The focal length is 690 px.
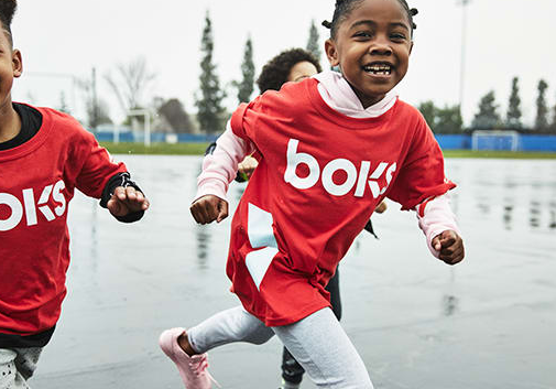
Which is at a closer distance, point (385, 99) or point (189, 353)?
point (385, 99)

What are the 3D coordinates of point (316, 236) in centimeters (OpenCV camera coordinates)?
(14, 15, 254)

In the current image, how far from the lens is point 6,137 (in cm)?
246

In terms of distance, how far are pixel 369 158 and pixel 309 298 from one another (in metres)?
0.57

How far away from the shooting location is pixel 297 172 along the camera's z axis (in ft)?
8.44

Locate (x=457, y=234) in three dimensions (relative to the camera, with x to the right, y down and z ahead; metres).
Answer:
(0.68, 0.15, 2.63)

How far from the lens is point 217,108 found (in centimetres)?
7205

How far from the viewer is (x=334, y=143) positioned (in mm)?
2557

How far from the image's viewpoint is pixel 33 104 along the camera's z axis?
2872 mm

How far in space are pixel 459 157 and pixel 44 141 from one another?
1683 inches

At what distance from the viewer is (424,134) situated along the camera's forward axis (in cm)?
280

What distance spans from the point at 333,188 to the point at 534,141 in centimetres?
6109

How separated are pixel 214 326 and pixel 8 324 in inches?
36.3

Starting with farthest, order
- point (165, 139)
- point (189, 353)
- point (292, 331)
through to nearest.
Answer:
point (165, 139)
point (189, 353)
point (292, 331)

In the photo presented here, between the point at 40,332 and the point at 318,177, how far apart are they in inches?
45.6

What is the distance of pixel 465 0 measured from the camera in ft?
183

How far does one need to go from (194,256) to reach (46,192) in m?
4.78

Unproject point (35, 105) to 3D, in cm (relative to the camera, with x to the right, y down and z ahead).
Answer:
(-97, -36, 276)

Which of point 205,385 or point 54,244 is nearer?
point 54,244

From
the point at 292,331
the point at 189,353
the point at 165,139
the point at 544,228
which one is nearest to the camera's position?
the point at 292,331

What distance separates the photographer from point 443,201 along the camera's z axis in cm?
280

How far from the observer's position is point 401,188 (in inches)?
114

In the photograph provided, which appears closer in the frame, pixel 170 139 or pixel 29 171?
pixel 29 171
